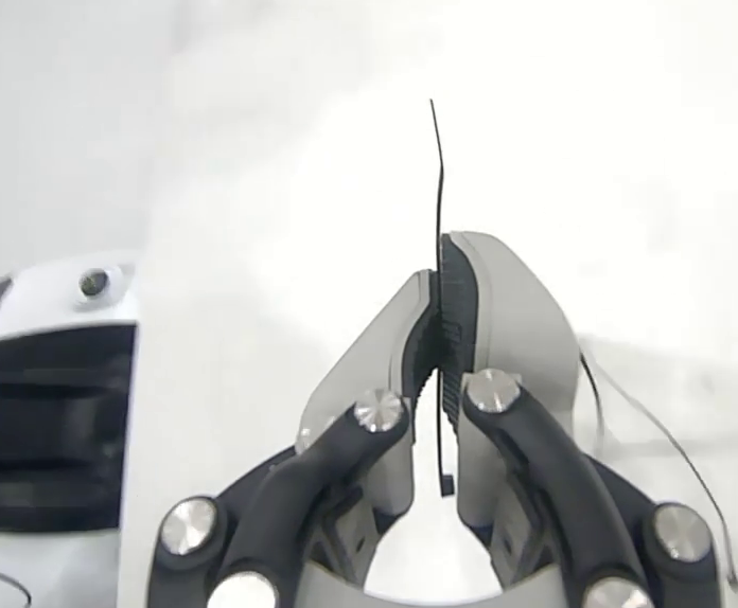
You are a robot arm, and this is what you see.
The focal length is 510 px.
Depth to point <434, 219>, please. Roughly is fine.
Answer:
11 inches
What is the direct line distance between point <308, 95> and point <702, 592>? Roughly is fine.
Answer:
13 inches
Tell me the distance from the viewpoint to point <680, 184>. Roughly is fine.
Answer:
9 inches
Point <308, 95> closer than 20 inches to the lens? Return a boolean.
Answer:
true
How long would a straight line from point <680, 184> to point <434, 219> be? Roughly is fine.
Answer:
5 inches
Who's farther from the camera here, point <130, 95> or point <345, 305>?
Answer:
point <130, 95>
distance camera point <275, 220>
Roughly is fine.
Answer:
13 inches
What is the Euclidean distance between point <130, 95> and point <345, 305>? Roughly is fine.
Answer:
63 inches
